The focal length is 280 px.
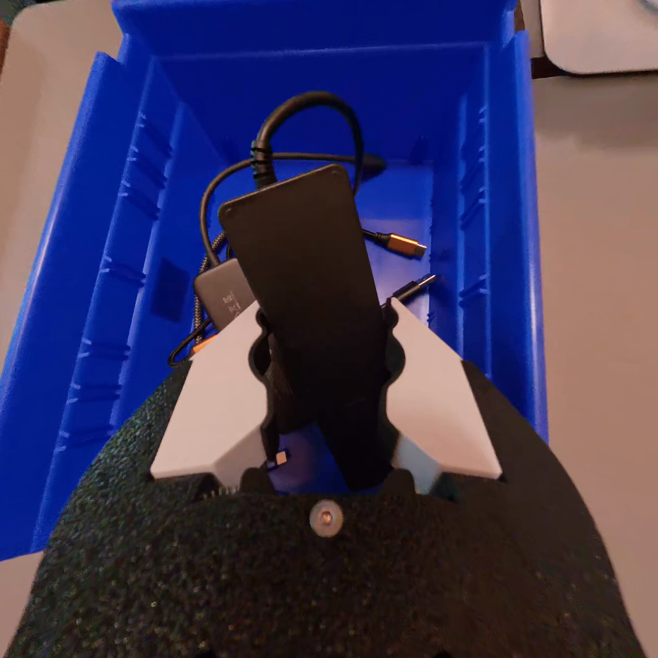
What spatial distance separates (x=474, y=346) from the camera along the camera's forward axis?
5.35 inches

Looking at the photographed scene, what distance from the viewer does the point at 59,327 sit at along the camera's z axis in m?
0.134

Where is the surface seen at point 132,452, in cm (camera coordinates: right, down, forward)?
(-4.6, 2.9, 6.5)

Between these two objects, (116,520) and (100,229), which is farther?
(100,229)

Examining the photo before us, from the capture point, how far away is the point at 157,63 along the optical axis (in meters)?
0.176

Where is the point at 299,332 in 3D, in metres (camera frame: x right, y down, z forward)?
(-0.013, 0.002, 0.116)

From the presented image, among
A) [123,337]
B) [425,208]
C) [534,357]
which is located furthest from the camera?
[425,208]

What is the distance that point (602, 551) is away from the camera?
0.049 m

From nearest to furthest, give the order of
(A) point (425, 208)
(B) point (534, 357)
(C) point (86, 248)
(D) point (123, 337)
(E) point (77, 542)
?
(E) point (77, 542), (B) point (534, 357), (C) point (86, 248), (D) point (123, 337), (A) point (425, 208)

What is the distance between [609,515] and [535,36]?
371 mm

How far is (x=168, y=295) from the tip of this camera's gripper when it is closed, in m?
0.123

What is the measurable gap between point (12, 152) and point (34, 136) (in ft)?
0.088

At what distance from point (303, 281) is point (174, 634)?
94 mm

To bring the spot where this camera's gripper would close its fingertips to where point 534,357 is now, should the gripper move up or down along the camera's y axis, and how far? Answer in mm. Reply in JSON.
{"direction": "down", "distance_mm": 25}

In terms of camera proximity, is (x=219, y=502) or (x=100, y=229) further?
(x=100, y=229)

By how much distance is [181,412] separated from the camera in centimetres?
7.5

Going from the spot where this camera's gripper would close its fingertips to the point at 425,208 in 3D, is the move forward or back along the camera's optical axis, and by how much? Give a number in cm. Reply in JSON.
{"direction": "forward", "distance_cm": 6.7}

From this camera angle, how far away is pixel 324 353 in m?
0.121

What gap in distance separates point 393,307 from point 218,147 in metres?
0.218

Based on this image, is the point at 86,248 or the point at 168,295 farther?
the point at 168,295

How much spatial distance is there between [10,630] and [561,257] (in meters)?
0.479

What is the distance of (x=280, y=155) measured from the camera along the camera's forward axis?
21.0 cm

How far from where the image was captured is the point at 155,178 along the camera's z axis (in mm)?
180

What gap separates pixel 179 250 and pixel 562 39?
0.357 meters

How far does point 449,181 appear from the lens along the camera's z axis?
0.605 feet

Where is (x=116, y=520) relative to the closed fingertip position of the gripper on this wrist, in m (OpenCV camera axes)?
(-0.041, 0.051, -0.100)

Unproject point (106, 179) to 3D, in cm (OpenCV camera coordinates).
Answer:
(-12.2, -8.2, 15.1)
